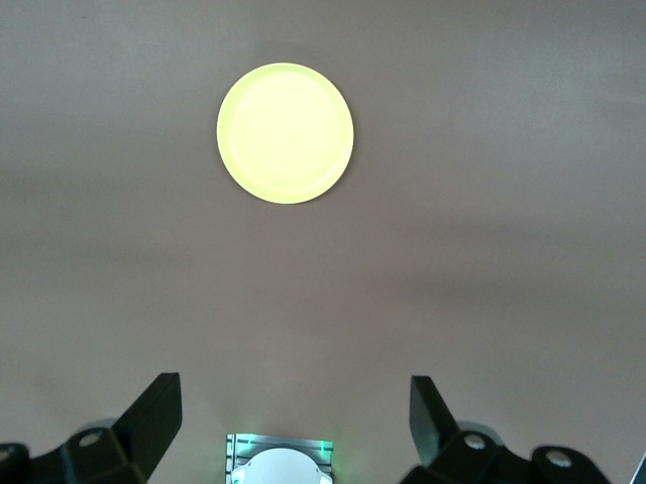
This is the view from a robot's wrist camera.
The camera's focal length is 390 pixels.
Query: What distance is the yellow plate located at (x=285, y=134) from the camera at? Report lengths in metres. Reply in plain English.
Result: In this image, the depth of the yellow plate located at (x=285, y=134) is roughly 0.54 metres.
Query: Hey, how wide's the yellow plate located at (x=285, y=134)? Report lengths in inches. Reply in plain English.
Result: The yellow plate located at (x=285, y=134) has a width of 7 inches.
